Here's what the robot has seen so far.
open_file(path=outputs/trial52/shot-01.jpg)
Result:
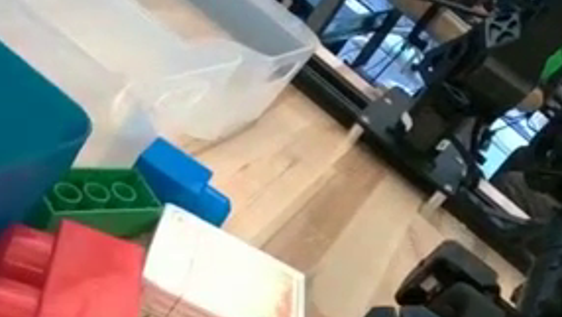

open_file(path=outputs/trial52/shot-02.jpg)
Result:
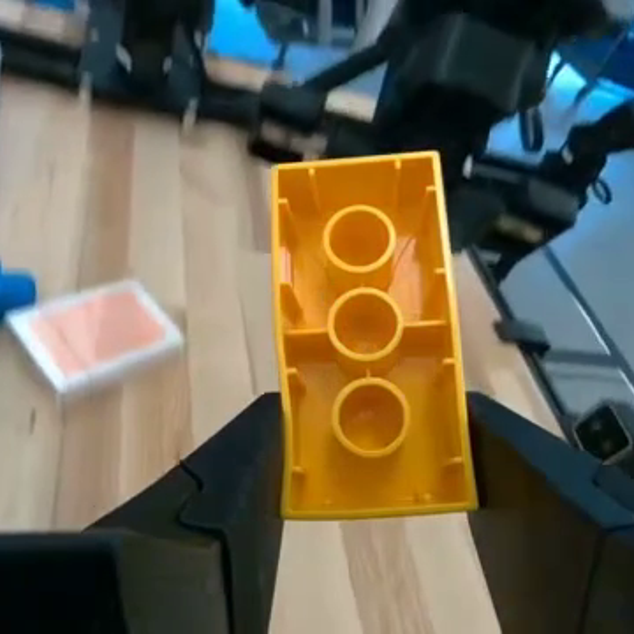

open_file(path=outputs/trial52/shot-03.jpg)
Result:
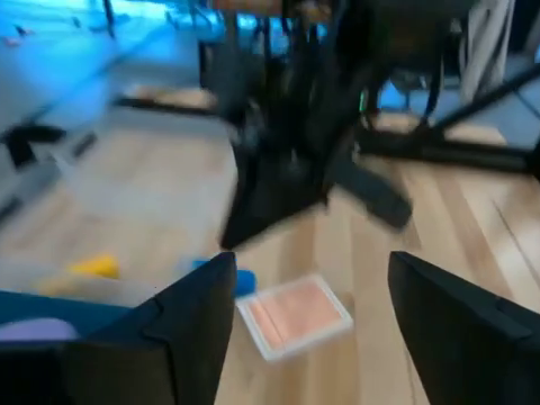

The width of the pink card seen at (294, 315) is 0.094 m.
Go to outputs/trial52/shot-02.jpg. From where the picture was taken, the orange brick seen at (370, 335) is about 0.107 m away.
